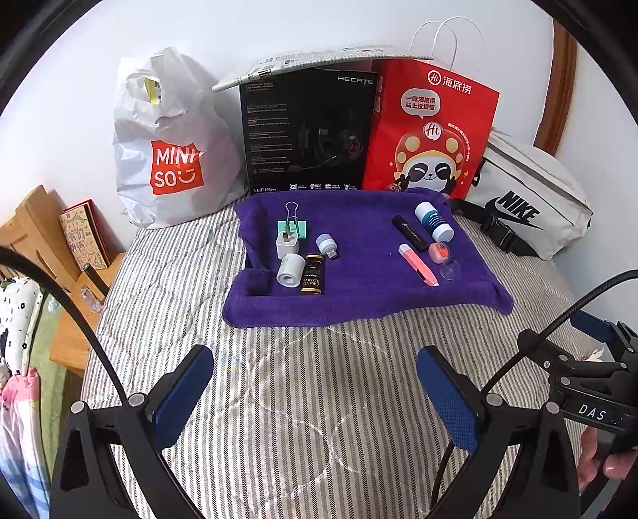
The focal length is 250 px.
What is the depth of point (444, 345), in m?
0.259
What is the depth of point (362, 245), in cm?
35.2
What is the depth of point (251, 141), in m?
0.344
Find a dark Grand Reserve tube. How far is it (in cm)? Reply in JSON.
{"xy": [312, 276], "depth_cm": 29.8}
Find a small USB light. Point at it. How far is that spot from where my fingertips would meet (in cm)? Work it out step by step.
Where the fingertips would meet: pixel (314, 340), depth ≈ 13.1 cm
Small USB light: pixel (327, 246), depth ≈ 32.1 cm
Ahead = object depth - fingertip depth = 32.1 - 13.1 = 19.0 cm
Right of the fingertips ≈ 1.7 cm
Down from the fingertips ≈ -7.5 cm
Total distance = √(ahead² + right² + down²) = √(19.0² + 1.7² + (-7.5)²) = 20.5 cm
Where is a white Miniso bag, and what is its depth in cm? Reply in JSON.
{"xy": [172, 152], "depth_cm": 26.9}
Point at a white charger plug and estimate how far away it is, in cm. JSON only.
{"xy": [287, 244], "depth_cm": 30.8}
